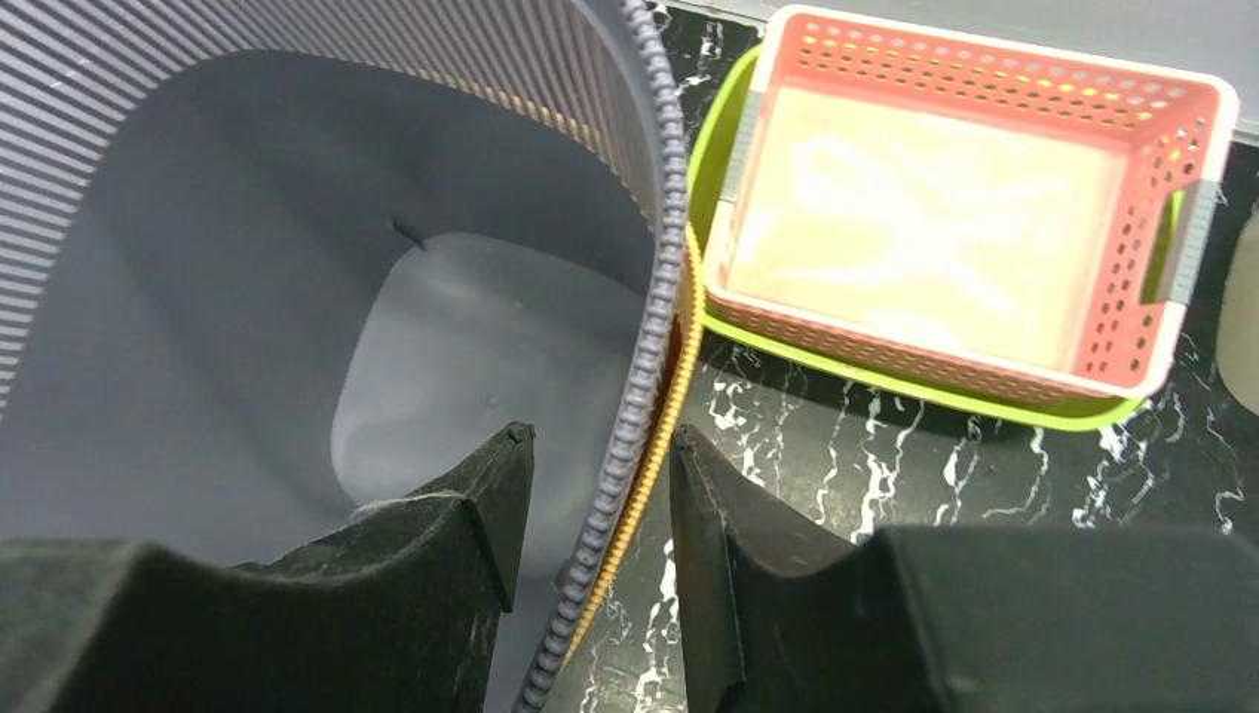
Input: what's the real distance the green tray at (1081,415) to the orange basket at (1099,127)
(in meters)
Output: About 0.214 m.
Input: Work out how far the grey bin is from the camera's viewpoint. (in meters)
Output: Its depth is about 0.325 m.
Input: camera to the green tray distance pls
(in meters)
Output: About 0.436 m from the camera.
